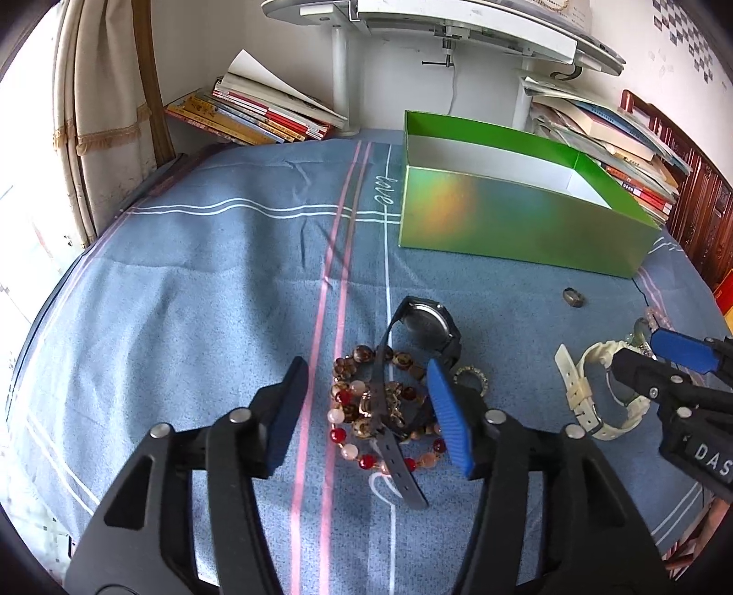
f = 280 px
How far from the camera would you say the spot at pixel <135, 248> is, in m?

Approximately 0.237 m.

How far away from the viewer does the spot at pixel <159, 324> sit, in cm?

Approximately 17.2 cm.

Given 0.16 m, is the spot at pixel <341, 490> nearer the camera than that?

Yes.

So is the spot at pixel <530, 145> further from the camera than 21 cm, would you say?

Yes.

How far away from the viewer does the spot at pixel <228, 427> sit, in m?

Approximately 0.066 m.

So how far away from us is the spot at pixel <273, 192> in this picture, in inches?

Approximately 11.7 in.

